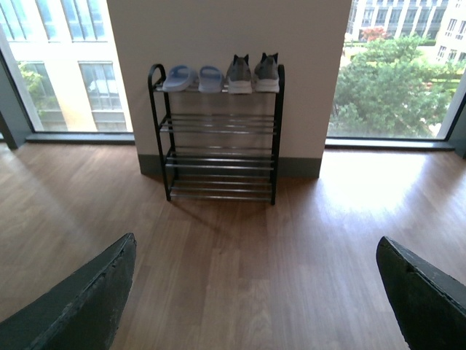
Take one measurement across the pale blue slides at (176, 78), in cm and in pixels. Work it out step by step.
Actual span ≈ 9.8 cm
Edge pixels: (167, 74), (189, 85)
Apparent span = √((189 - 167)² + (85 - 74)²) = 25 px
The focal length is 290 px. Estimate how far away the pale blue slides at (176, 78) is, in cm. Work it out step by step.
Distance from the camera = focal length · actual span / apparent span = 290 · 9.8 / 25 = 113.7 cm
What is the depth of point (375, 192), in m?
1.363
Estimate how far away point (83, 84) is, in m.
1.767
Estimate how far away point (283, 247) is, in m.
1.071
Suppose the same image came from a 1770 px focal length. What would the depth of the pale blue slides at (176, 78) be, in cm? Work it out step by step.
Distance from the camera = focal length · actual span / apparent span = 1770 · 9.8 / 25 = 693.8 cm
